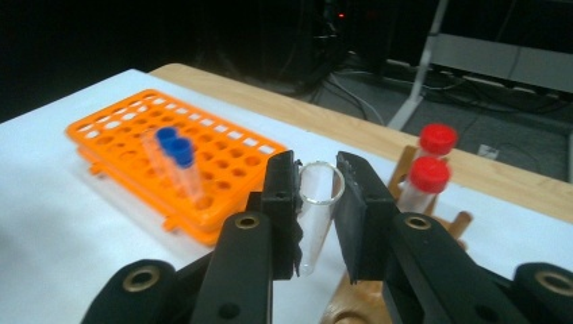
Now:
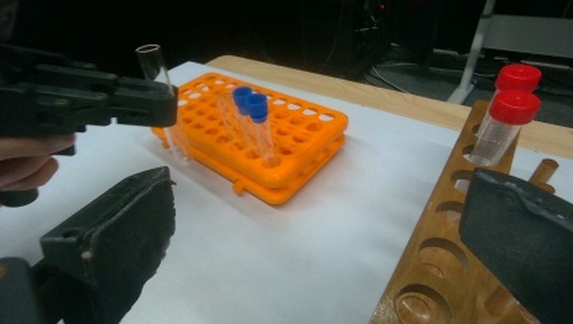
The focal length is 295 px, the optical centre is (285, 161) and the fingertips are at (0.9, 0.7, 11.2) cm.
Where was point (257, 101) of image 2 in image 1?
[182, 147]
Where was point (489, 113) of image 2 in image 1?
[410, 175]
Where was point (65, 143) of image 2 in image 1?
out of view
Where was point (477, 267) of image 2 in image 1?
out of view
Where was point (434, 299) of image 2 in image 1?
out of view
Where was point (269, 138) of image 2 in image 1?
[197, 180]
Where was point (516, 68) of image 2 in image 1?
[436, 129]
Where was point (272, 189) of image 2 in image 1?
[204, 231]
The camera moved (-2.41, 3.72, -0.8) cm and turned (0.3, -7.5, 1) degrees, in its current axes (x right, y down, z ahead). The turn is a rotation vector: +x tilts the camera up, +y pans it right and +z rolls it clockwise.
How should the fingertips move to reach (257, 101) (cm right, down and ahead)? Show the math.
In image 1: (182, 147)
Lens distortion: small
Without the rotation = (182, 147) rotated by (-0.3, 7.5, -1) degrees = (223, 150)
Parallax in y = 150 − 101 = 49 px
Pixels from centre = 150 − 161 = -11 px
Depth = (focal length × move down − pixels from centre × move ahead) ÷ parallax = (295 × 3.72 − (-11) × (-0.8)) ÷ 49 = (1097.4 − 8.8) ÷ 49 = 1088.6 ÷ 49 = 22.2 cm
Right of the camera = (x − centre x) × depth ÷ focal length = (257 − 285) × 22.2 ÷ 295 = -2.1 cm
Down from the camera = (y − centre y) × depth ÷ focal length = (101 − 161) × 22.2 ÷ 295 = -4.5 cm
Offset = (right, down, depth) − fingertips = (-2.1, -4.5, 22.2) − (0.9, 0.7, 11.2) = (-3.0, -5.2, 11.0) cm
Is that point where the fingertips would close? no
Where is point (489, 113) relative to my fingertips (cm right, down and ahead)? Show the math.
In image 1: (410, 175)
Lens distortion: small
Without the rotation = (410, 175) rotated by (-0.3, 7.5, -1) degrees = (459, 175)
Parallax in y = 175 − 113 = 62 px
Pixels from centre = 175 − 161 = 14 px
Depth = (focal length × move down − pixels from centre × move ahead) ÷ parallax = (295 × 3.72 − 14 × (-0.8)) ÷ 62 = (1097.4 − (-11.2)) ÷ 62 = 1108.6 ÷ 62 = 17.9 cm
Right of the camera = (x − centre x) × depth ÷ focal length = (489 − 285) × 17.9 ÷ 295 = 12.4 cm
Down from the camera = (y − centre y) × depth ÷ focal length = (113 − 161) × 17.9 ÷ 295 = -2.9 cm
Offset = (right, down, depth) − fingertips = (12.4, -2.9, 17.9) − (0.9, 0.7, 11.2) = (11.5, -3.6, 6.7) cm
Is that point where the fingertips would close? no
